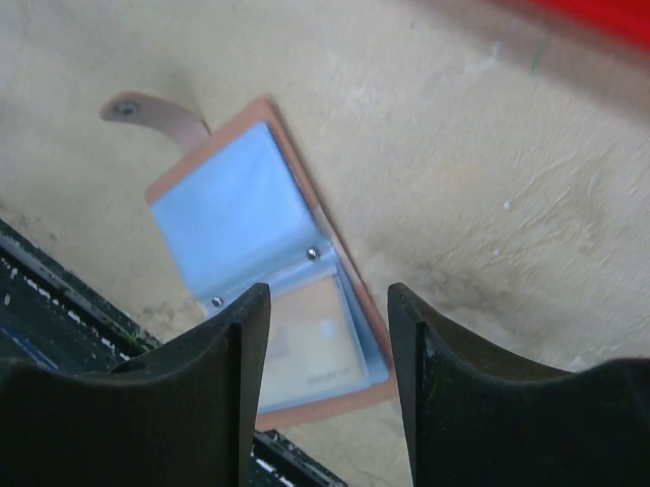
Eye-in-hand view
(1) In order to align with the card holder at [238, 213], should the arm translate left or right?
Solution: left
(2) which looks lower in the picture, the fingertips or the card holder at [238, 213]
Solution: the fingertips
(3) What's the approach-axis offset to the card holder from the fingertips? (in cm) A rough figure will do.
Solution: 6 cm
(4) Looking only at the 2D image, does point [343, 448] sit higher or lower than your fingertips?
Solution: lower
